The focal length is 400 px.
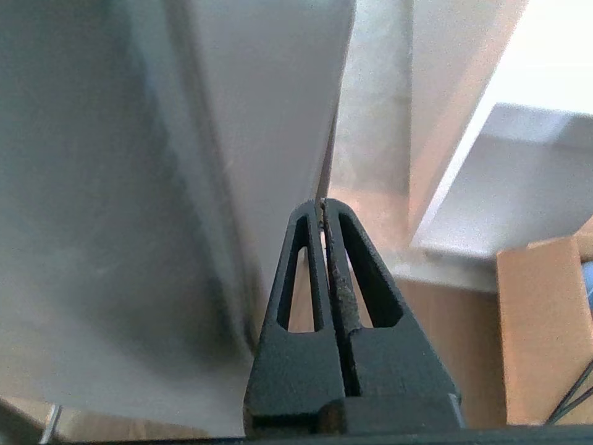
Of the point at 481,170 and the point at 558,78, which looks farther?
the point at 481,170

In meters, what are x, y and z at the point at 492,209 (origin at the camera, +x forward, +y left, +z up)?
(0.810, -0.396, 0.026)

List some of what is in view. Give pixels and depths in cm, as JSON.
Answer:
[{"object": "cardboard box", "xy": [542, 322], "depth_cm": 60.6}]

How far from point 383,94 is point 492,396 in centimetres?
86.3

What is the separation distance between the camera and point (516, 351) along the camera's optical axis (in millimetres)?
603

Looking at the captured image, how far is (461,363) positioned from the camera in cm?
75.3

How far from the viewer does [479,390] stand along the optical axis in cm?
72.8

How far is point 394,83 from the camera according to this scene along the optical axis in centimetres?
125.3

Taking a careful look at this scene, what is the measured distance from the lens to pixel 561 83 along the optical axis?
1.581 ft

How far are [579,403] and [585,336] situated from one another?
0.313 feet

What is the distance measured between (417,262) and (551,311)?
29.9 cm

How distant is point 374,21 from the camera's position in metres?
1.455

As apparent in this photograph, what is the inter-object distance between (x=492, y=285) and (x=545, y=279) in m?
0.213

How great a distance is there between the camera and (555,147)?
91.8 centimetres

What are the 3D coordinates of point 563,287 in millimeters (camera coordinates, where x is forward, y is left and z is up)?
(616, -412, -101)

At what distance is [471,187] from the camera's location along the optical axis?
2.769 ft

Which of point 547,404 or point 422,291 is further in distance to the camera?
point 422,291
